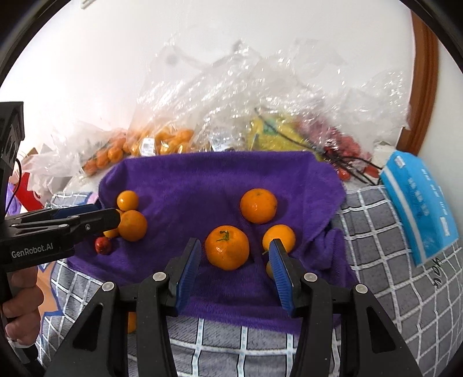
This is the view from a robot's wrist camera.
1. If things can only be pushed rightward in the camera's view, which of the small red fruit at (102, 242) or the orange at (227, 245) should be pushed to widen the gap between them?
The orange
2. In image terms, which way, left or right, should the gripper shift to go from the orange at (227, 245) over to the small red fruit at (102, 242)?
Left
